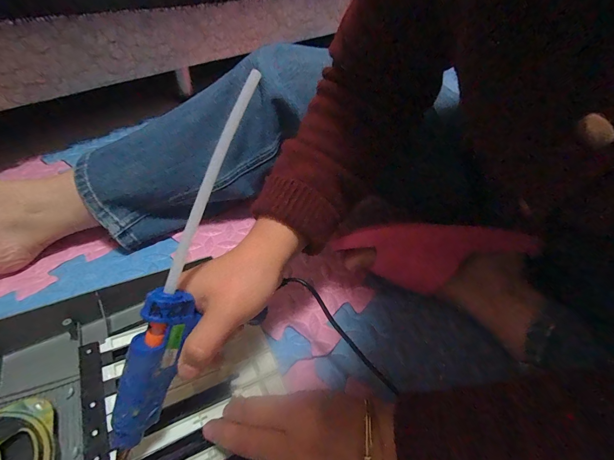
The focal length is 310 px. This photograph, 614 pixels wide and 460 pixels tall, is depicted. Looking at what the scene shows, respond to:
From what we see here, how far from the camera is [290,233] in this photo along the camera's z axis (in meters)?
0.262

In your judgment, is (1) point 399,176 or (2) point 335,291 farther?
(2) point 335,291

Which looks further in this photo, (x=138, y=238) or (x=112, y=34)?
(x=112, y=34)

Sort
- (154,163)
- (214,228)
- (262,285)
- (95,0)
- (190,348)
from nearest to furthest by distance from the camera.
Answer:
(190,348) → (262,285) → (154,163) → (214,228) → (95,0)

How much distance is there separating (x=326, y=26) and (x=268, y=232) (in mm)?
1054

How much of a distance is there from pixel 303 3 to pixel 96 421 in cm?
109.4

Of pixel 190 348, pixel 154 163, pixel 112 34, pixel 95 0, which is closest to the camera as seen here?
pixel 190 348

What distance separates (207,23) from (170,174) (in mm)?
522

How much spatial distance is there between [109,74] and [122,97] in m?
0.057

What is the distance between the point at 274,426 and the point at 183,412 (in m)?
0.091

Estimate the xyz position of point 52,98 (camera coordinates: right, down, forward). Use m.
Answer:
(-0.452, -0.233, 0.559)

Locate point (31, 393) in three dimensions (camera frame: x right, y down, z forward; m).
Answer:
(-0.246, 0.146, 0.281)

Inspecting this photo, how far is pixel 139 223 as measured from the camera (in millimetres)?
408

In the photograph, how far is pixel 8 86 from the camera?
1.648 feet

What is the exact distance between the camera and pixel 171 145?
386mm

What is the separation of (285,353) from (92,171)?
0.317 meters

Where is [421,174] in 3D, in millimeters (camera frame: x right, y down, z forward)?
(126, -61, 346)

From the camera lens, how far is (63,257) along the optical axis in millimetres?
406

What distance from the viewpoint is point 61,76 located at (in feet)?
1.797

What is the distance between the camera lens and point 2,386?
0.921 ft

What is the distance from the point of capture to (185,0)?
62.4cm

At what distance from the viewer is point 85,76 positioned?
1.890 ft

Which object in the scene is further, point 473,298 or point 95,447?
point 473,298
